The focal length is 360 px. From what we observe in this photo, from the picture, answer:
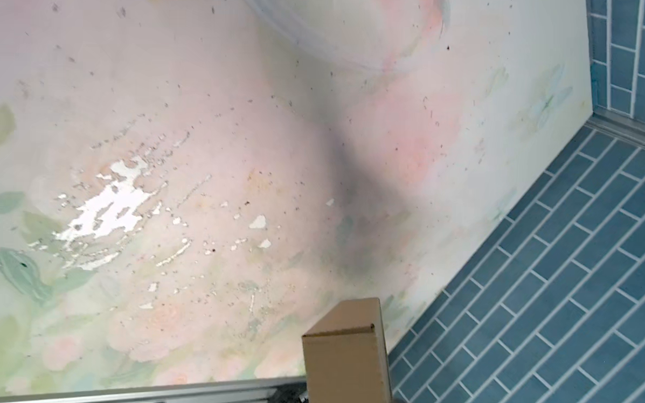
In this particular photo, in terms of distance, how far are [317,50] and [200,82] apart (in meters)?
0.112

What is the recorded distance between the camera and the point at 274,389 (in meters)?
0.643

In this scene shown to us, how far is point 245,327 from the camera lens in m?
0.489

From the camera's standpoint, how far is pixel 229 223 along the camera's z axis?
1.214ft

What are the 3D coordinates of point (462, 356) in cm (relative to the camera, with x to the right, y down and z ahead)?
(31.8, 34.0, 89.3)

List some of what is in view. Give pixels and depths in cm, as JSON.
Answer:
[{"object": "paper box", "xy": [347, 376], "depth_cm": 19.8}]

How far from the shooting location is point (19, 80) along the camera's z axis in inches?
8.00

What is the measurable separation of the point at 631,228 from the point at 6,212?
100.5cm

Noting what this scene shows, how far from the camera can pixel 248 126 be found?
0.326 metres

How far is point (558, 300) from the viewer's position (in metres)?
0.829

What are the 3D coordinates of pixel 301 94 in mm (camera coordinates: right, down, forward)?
(-23, -93, 344)

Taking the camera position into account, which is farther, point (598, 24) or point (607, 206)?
point (607, 206)

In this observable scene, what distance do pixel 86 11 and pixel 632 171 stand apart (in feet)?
3.244

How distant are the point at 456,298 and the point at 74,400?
0.827 m

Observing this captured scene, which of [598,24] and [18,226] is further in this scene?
[598,24]

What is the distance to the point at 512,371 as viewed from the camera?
83.3 cm

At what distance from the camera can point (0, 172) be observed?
22.0cm

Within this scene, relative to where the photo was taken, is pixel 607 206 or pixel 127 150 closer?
pixel 127 150
